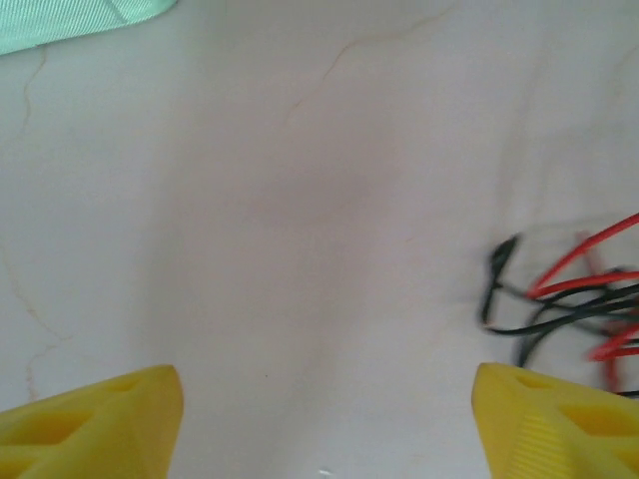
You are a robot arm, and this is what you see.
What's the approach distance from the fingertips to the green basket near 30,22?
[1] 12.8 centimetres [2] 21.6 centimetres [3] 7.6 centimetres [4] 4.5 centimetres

[2]

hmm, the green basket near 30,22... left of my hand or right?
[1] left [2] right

[1]

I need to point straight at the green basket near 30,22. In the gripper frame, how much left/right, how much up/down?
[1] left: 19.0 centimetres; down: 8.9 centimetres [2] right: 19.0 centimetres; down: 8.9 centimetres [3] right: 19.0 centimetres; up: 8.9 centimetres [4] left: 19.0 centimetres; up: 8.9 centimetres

[4]

